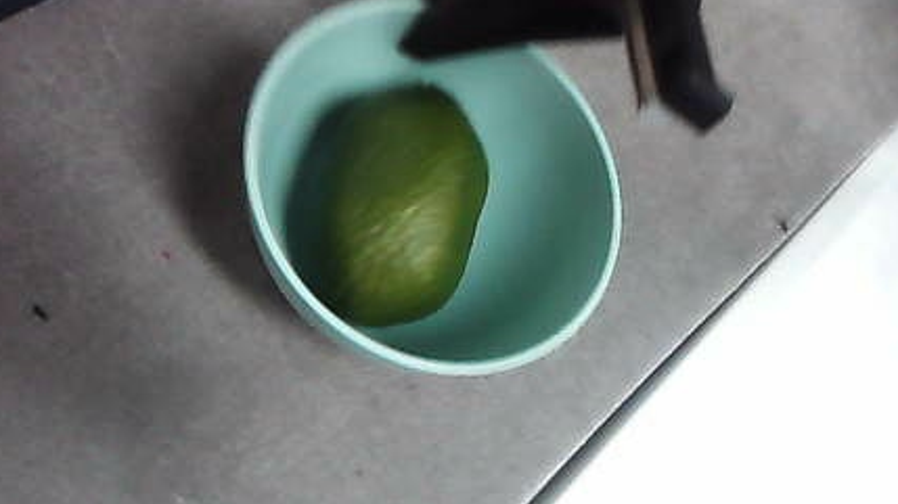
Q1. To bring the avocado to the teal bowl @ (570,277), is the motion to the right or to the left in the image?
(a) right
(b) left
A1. a

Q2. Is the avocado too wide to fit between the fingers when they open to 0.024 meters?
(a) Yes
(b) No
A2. a

